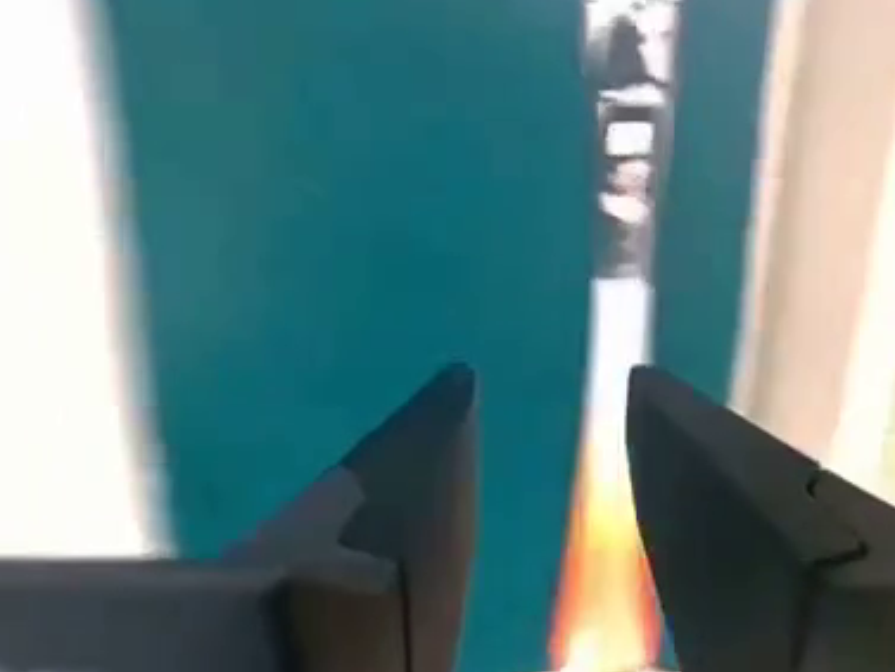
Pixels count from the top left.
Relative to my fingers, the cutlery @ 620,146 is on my right.
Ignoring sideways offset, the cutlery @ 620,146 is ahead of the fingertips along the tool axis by 5 cm.
